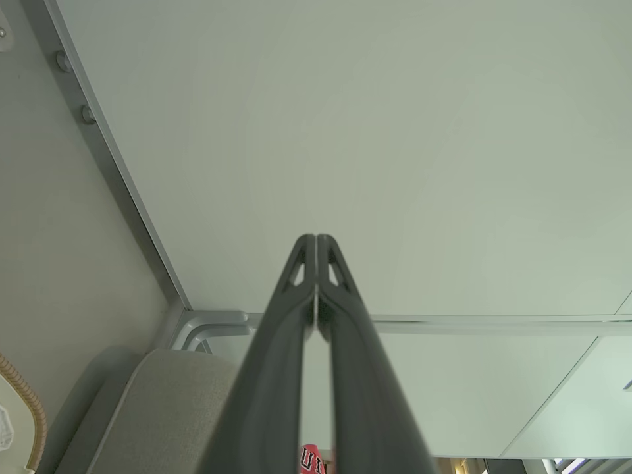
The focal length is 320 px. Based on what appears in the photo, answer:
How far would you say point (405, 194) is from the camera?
617 millimetres

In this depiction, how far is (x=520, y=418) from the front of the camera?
44.14 inches

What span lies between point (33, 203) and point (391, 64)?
61.3 centimetres

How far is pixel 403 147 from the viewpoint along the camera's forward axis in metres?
0.557

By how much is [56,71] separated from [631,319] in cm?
136.2

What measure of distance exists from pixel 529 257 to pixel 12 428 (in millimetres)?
900

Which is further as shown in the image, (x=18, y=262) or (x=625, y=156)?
(x=625, y=156)

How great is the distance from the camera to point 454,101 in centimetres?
50.3

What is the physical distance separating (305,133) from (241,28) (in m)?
0.185

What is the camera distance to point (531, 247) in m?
0.673

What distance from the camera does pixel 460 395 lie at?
3.465 ft

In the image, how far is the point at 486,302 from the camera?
31.09 inches

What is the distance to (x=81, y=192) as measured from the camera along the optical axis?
0.599 metres

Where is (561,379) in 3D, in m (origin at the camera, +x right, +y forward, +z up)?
(0.729, 0.959, -0.424)

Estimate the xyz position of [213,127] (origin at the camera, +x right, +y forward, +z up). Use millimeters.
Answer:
(-179, 553, 193)

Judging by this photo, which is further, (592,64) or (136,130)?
(136,130)

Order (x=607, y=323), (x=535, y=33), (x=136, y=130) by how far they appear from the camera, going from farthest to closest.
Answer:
(x=607, y=323), (x=136, y=130), (x=535, y=33)

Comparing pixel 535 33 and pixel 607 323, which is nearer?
pixel 535 33

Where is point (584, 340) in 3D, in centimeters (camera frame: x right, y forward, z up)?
(70.4, 84.5, -27.3)

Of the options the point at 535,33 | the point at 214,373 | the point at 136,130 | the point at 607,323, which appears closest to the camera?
the point at 535,33

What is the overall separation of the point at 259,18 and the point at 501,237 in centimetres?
59.9

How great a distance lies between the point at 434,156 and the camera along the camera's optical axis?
0.564 meters

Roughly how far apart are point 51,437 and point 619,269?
1156 mm
